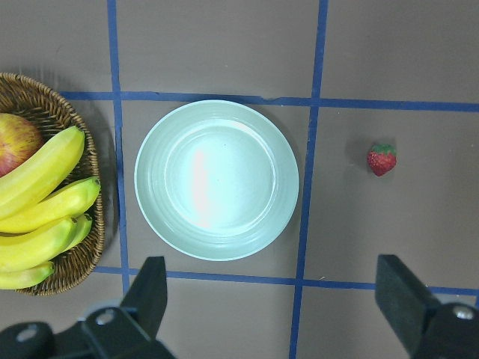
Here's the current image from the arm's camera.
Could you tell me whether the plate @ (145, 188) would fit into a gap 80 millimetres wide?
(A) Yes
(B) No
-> (B)
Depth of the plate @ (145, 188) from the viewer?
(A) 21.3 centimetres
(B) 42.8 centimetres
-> (B)
